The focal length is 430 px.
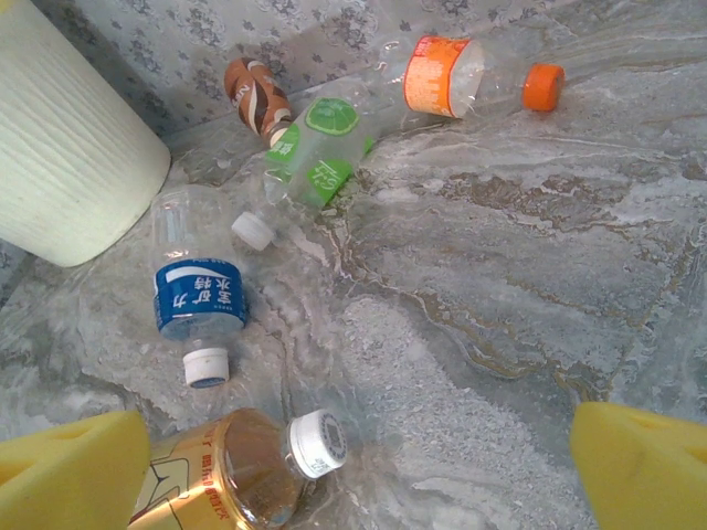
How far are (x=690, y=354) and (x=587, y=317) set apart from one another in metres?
0.046

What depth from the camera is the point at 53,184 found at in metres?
0.462

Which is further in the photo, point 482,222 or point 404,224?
point 404,224

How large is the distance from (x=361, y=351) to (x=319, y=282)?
75 mm

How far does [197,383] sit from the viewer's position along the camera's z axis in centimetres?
30.4

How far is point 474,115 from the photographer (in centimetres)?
35.3

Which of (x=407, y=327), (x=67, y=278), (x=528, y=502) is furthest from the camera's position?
(x=67, y=278)

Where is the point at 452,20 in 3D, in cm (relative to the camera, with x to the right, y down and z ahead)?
(10.0, -25.3, 44.1)

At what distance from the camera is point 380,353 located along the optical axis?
0.893 ft

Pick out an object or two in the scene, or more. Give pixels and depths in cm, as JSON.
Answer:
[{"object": "orange-label bottle", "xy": [465, 76], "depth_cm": 31.9}, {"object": "blue-label bottle", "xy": [197, 290], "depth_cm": 31.0}, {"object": "amber tea bottle", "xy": [225, 469], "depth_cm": 20.5}, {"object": "green-label bottle", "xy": [316, 161], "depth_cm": 34.7}, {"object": "brown bottle", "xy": [257, 94], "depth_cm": 45.1}]

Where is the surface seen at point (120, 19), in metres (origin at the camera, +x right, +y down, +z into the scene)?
(-0.293, -0.308, 0.534)

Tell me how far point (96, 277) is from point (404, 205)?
39.2 centimetres

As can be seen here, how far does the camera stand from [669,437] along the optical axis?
0.072 meters

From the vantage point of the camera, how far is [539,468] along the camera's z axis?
0.199 m

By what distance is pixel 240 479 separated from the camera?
0.206m

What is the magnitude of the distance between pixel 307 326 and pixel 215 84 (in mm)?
430

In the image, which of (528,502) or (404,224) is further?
(404,224)

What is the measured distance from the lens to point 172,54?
0.561 metres
